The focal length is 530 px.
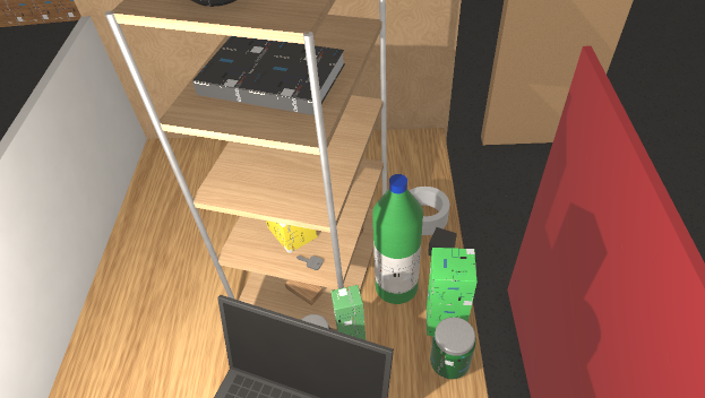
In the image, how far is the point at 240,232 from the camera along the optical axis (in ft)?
3.255

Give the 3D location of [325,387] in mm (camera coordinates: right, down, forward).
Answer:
(-47, 323, 895)

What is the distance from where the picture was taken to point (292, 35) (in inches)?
22.00

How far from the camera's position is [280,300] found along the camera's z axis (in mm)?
1069

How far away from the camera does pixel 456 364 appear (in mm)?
898

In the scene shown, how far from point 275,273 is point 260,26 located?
18.72 inches

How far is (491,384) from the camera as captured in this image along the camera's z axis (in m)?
1.784

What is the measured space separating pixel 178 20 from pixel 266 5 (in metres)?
0.097

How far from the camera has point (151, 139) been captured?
1.453m

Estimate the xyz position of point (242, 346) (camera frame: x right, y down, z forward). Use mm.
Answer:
(-192, 259, 920)

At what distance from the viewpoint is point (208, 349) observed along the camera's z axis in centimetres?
101.5

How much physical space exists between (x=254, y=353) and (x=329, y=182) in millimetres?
388

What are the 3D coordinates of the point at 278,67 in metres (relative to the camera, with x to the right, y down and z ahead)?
(-0.103, -0.184, 0.751)

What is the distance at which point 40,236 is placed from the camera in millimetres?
973

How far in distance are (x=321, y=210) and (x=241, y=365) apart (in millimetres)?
357

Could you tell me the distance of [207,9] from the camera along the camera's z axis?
23.54 inches
